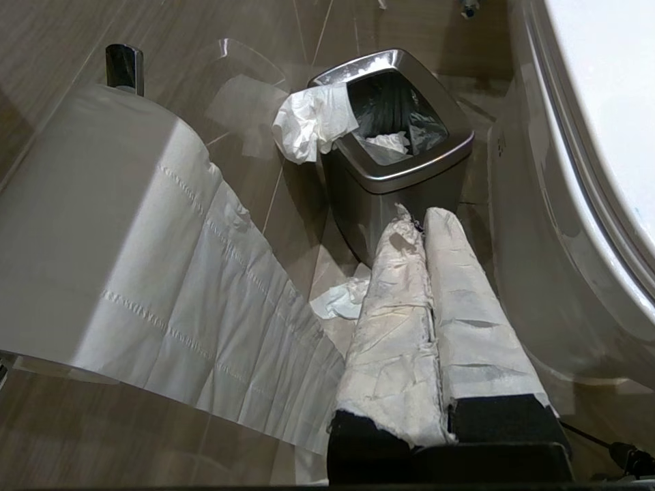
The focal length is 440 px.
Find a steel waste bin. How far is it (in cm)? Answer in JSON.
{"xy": [395, 171], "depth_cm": 54.7}
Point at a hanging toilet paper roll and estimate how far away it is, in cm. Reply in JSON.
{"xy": [78, 225], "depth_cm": 14.4}
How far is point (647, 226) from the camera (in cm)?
32.8
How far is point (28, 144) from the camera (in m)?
0.204
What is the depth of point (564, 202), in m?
0.406
